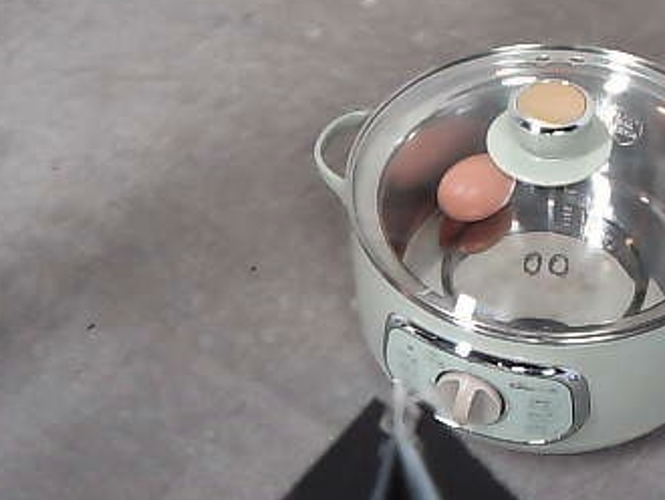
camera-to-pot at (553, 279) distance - 23.8 inches
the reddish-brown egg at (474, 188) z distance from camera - 23.6 inches
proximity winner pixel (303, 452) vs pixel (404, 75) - Pixel (303, 452)
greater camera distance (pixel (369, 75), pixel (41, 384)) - Pixel (369, 75)
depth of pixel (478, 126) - 23.7 inches
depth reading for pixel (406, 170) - 23.4 inches
